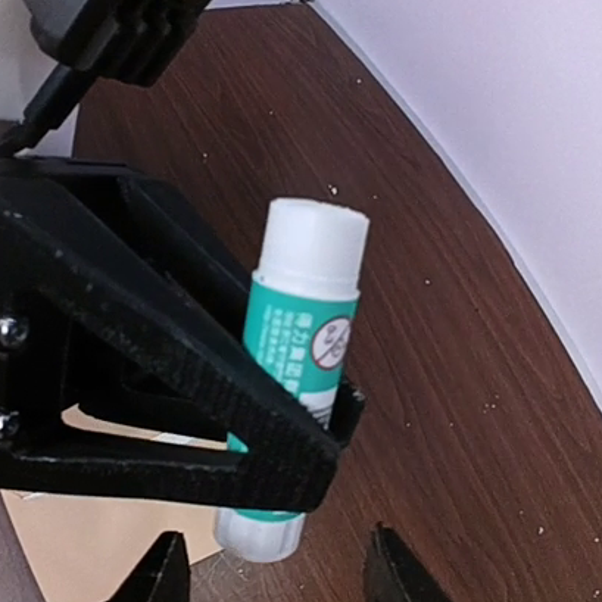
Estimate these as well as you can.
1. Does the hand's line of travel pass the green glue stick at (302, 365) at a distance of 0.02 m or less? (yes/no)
no
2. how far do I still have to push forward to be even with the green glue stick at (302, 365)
0.011 m
